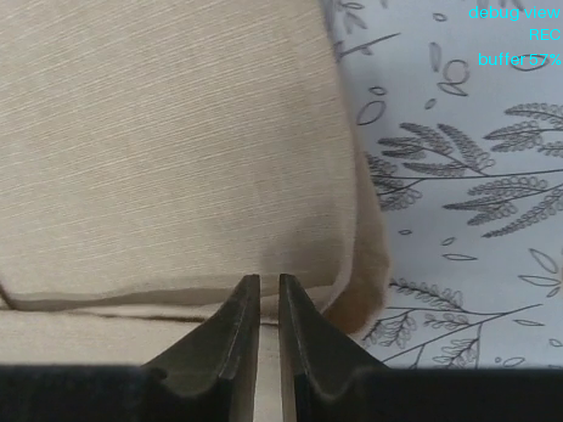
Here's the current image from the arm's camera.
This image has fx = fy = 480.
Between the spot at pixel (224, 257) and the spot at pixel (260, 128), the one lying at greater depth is the spot at pixel (224, 257).
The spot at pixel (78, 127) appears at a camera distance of 15 centimeters.
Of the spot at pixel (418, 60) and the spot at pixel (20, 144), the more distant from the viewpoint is the spot at pixel (20, 144).
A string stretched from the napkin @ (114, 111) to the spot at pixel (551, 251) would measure 14 centimeters.
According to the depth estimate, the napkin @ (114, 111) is 15 centimeters from the camera.
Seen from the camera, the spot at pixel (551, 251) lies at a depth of 13 centimeters.
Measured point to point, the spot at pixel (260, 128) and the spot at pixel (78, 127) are 6 centimeters apart.
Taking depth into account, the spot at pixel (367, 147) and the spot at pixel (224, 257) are 6 centimeters apart.
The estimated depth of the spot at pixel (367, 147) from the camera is 14 centimeters.
